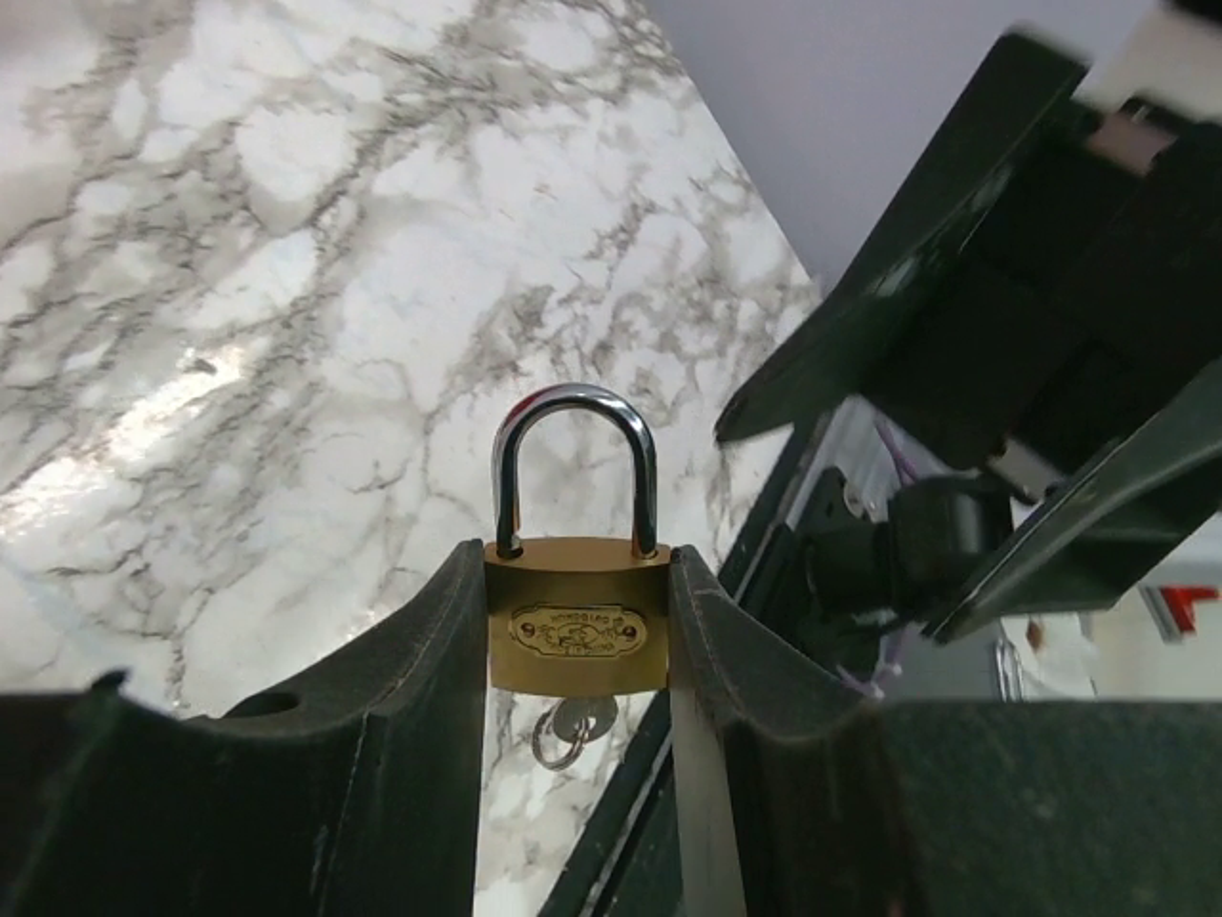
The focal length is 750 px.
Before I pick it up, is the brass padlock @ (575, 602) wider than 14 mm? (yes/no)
Yes
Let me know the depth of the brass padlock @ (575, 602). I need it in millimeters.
Approximately 142 mm
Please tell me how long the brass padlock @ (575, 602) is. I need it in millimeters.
Approximately 62 mm
